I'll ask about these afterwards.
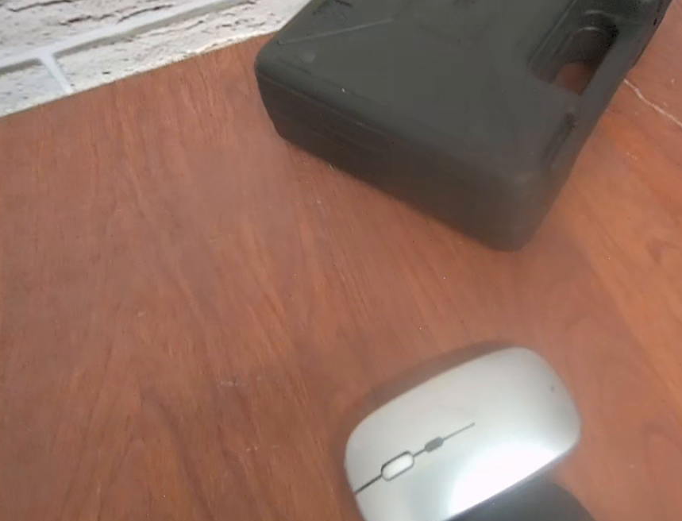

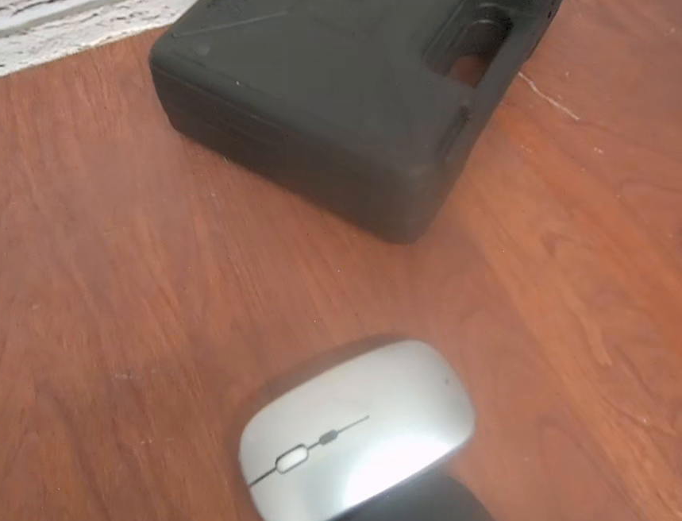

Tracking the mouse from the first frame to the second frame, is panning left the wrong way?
no

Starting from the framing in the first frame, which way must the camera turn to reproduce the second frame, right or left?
right

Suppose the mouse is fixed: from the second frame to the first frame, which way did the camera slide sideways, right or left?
left

